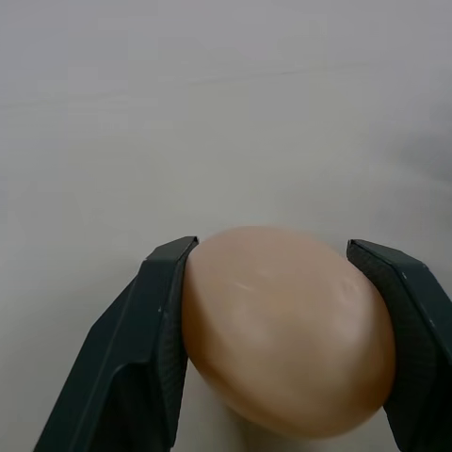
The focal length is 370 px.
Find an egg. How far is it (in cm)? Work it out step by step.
Position in the image: (287, 330)
Edges: (183, 332), (393, 332)
Span in the image = 393 - 183 = 210 px
Physical span ≈ 4.1 cm
Depth = focal length * physical span / span in the image = 370 * 4.1 / 210 = 7.2 cm
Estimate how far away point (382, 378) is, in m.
0.068
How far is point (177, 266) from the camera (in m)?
0.075
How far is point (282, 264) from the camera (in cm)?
7.7
